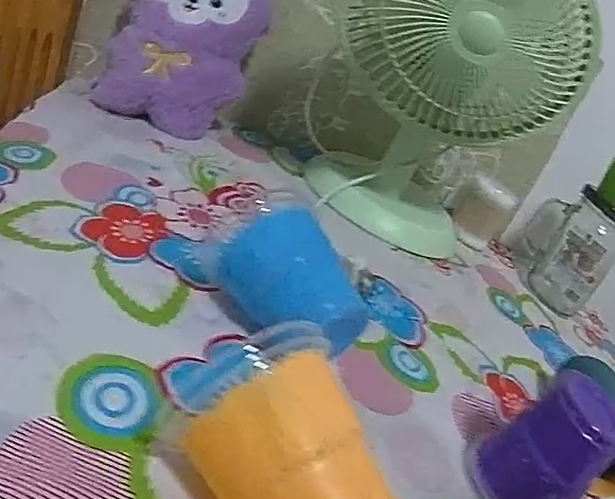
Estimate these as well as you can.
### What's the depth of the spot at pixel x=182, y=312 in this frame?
around 31.6 centimeters

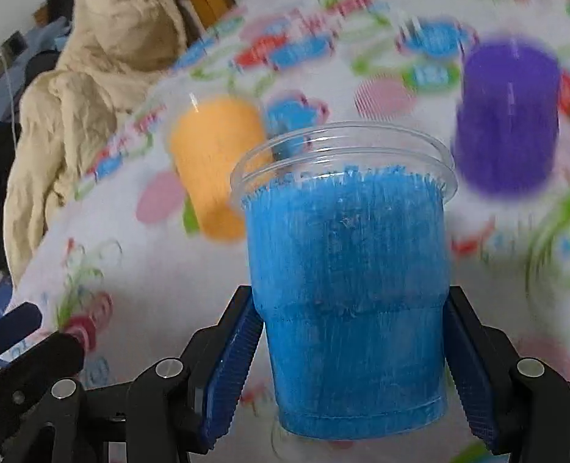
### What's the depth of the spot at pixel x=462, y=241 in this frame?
around 19.3 centimeters

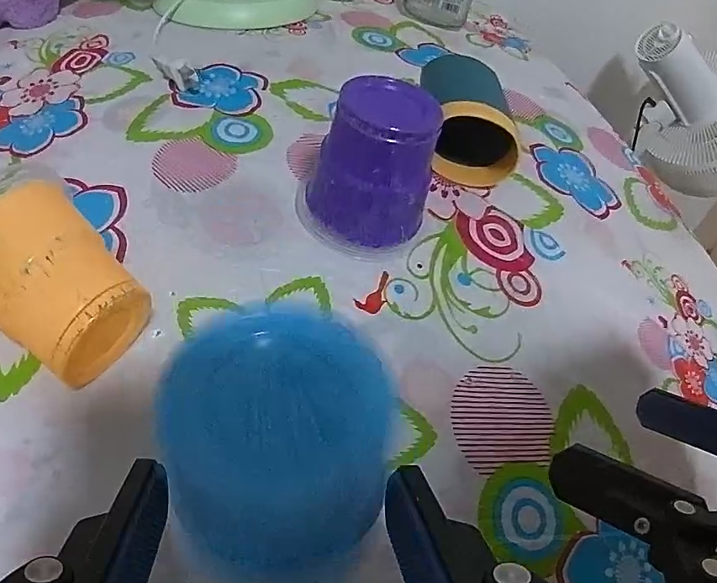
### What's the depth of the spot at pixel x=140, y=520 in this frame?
around 8.6 centimeters

